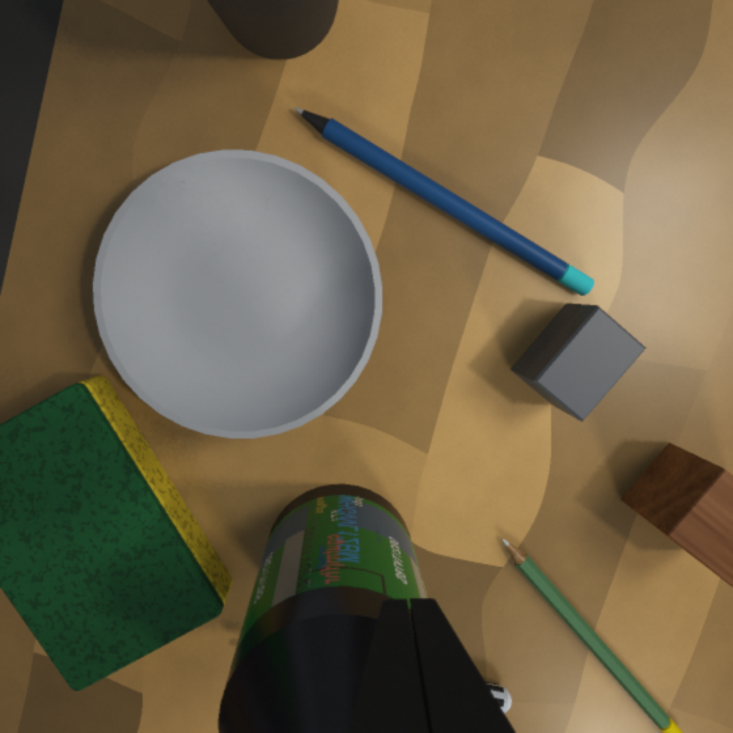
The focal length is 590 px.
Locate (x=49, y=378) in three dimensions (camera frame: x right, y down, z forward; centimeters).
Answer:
(-14.1, 0.6, 26.0)

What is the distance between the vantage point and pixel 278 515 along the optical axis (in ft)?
0.895

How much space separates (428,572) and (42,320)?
210mm

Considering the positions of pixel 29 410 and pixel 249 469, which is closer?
pixel 29 410

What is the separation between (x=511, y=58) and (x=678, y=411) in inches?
6.93

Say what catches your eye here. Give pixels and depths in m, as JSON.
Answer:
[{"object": "block", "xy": [577, 359], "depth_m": 0.233}, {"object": "pencil", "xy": [592, 640], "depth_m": 0.280}, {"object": "bottle", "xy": [317, 611], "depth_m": 0.166}, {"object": "pen", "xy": [449, 202], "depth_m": 0.248}, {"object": "sponge", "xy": [98, 537], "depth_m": 0.242}, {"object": "bowl", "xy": [237, 293], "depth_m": 0.254}]

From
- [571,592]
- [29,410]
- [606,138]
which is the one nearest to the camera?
[29,410]

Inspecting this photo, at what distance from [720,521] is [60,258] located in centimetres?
29.7

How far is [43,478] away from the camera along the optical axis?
23.7cm

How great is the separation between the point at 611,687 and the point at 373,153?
0.920 ft

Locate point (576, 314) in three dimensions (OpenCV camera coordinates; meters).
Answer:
(0.087, -0.022, 0.244)

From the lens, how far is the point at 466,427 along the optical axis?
27.1 cm

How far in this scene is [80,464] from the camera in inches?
9.34

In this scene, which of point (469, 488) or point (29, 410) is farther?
point (469, 488)

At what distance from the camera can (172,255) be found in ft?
0.819

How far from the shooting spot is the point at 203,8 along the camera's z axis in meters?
0.242

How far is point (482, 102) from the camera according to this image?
25.2cm

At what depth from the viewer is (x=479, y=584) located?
11.10 inches
